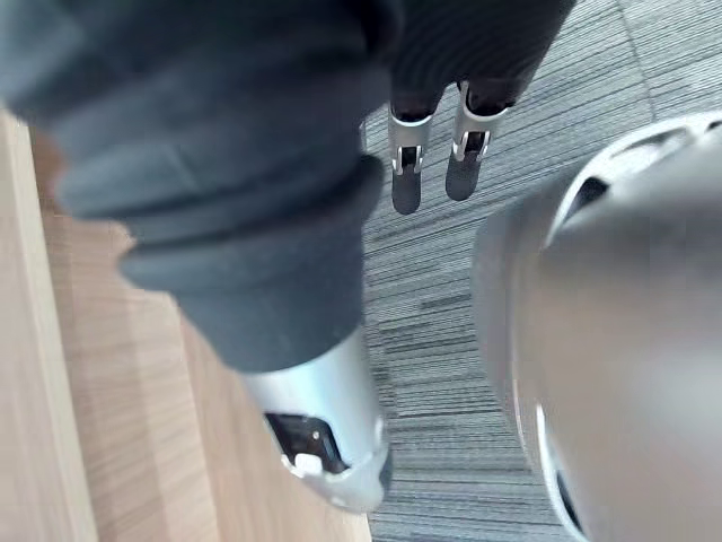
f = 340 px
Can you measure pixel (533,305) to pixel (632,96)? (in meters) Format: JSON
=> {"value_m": 0.531}
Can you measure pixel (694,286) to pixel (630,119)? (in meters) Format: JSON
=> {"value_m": 0.541}
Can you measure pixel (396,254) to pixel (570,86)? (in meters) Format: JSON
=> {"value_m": 0.362}
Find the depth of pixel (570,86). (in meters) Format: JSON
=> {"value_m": 0.503}
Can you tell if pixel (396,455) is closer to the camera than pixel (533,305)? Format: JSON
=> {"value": false}
